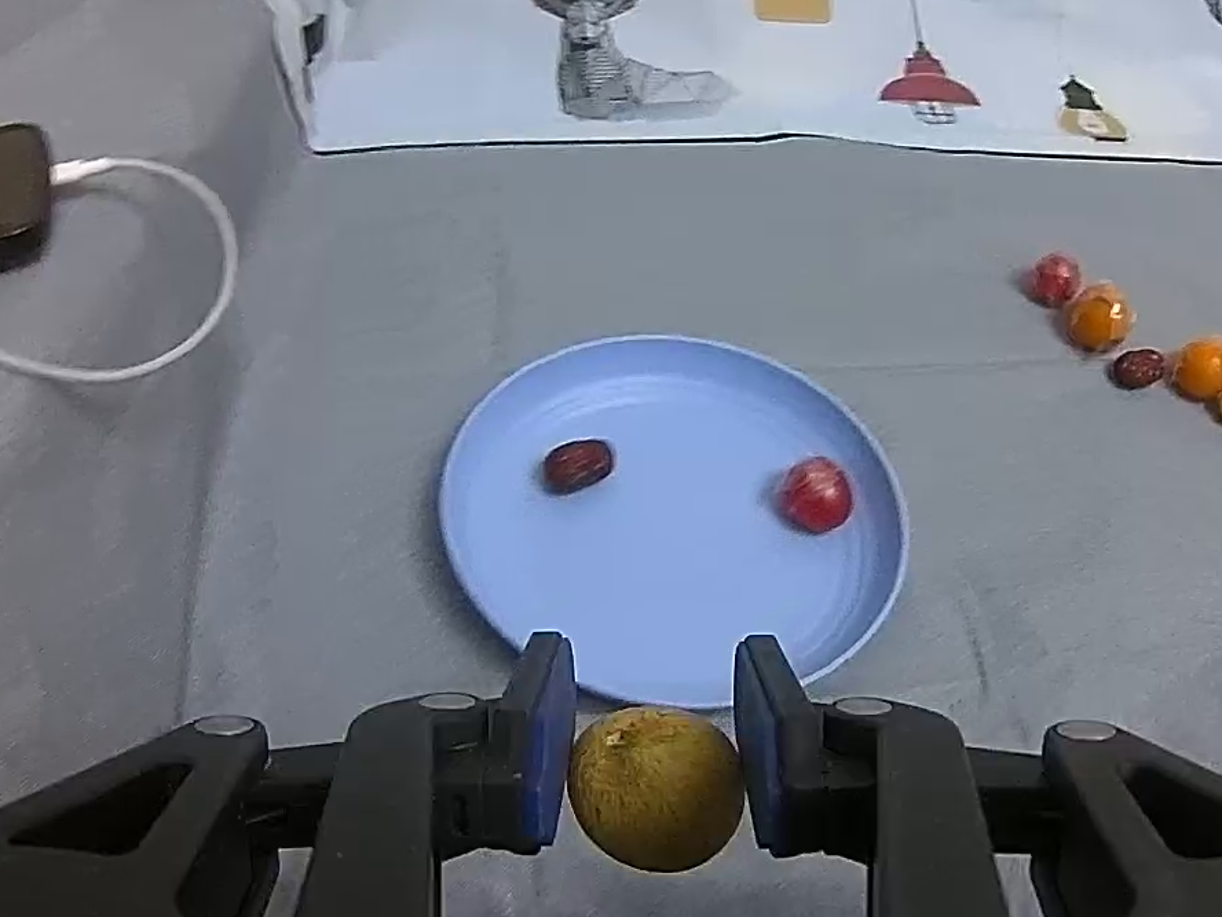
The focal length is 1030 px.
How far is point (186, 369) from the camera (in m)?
0.40
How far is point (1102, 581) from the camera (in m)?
0.44
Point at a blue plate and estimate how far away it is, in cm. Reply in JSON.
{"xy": [662, 563], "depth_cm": 43.2}
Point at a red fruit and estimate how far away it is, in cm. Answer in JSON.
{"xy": [815, 489], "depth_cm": 43.9}
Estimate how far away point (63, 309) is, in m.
0.31
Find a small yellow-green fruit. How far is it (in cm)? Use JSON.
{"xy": [655, 781], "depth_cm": 12.1}
